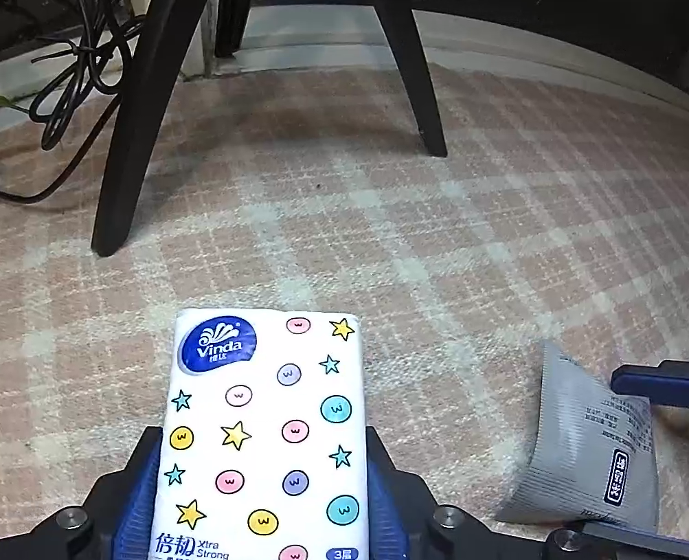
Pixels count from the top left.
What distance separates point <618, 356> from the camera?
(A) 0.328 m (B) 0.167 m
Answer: B
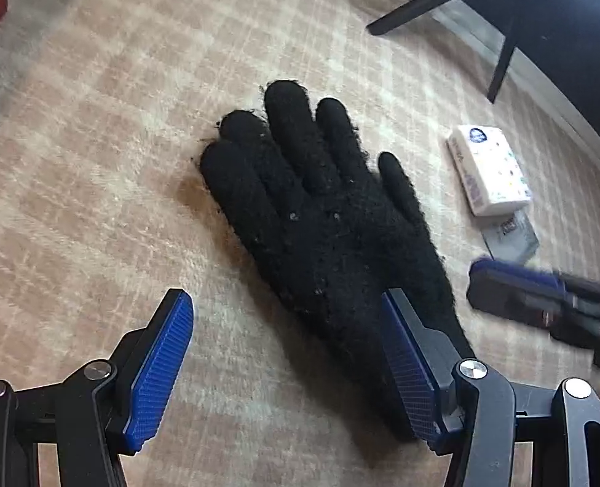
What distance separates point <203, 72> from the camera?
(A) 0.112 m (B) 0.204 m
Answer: B
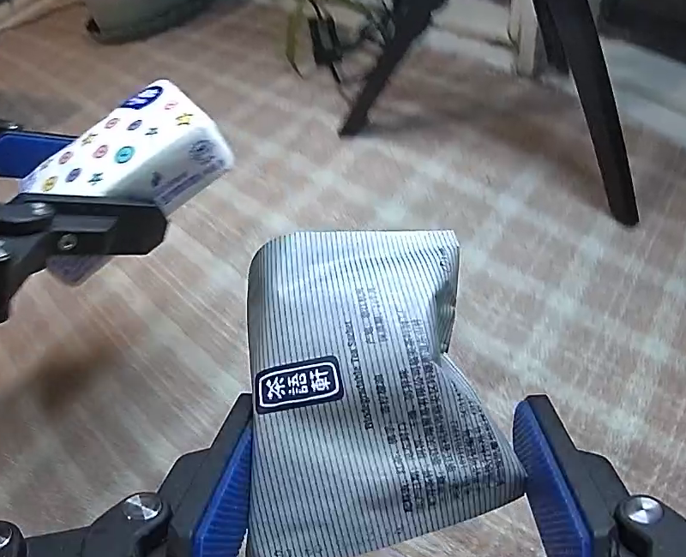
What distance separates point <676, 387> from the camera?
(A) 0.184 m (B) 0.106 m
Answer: A
